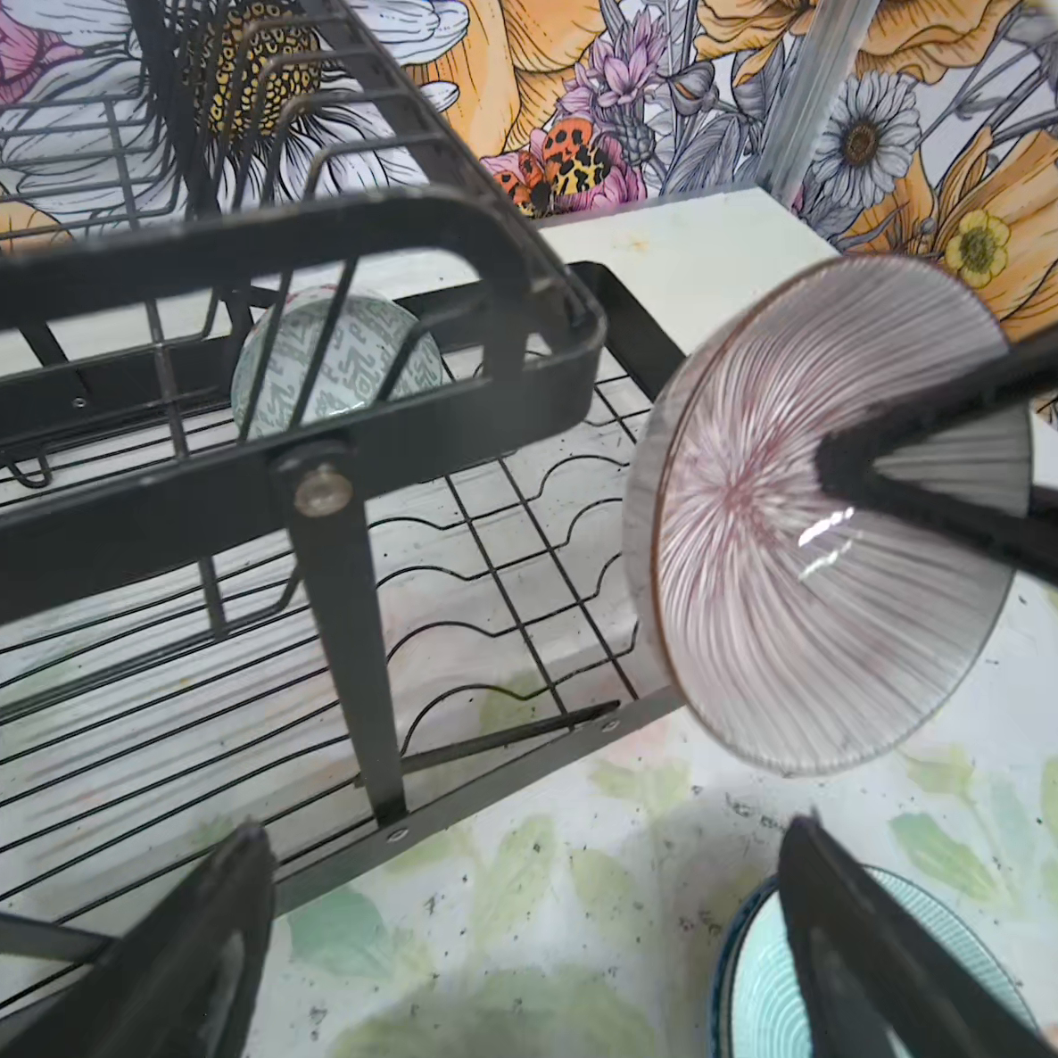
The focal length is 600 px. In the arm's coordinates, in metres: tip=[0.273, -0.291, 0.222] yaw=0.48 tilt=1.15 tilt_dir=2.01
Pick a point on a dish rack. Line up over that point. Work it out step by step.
Dish rack: pixel (214, 711)
Going straight down, the gripper lands at: (478, 973)
Error right in the picture ≈ -0.137 m
Error up in the picture ≈ 0.101 m
Picture right, in the arm's axes = (cos(yaw), sin(yaw)) = (cos(0.48), sin(0.48)) = (0.887, 0.462)
Picture up, in the arm's axes = (-sin(yaw), cos(yaw)) = (-0.462, 0.887)
Move = error right * picture right + error up * picture up = -0.137 * (0.887, 0.462) + 0.101 * (-0.462, 0.887) = (-0.168, 0.026) m
Goal = tip + move = (0.273, -0.291) + (-0.168, 0.026) = (0.105, -0.265) m
Length of the move = sqrt((-0.168)^2 + 0.026^2) = 0.170 m
Lined up already (within 0.02 m)? 0.170 >= 0.02, so no
